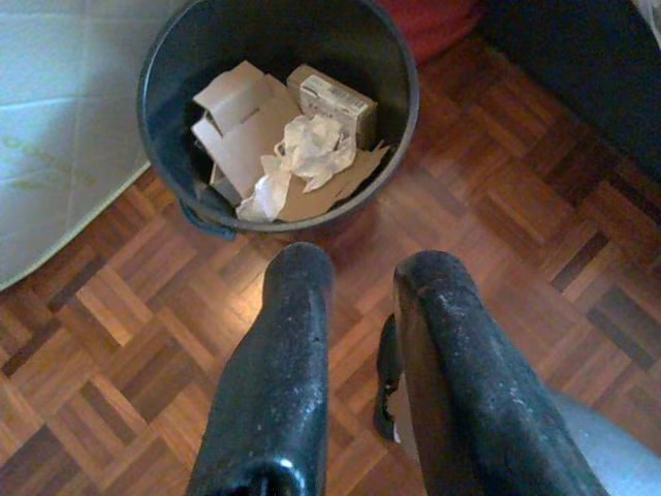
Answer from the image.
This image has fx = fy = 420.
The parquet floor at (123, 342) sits 67 centimeters from the camera.
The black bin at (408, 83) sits 43 centimeters from the camera.
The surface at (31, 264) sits 68 centimeters from the camera.
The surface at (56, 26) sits 43 centimeters from the camera.
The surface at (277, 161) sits 56 centimeters from the camera.
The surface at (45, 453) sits 65 centimeters from the camera.
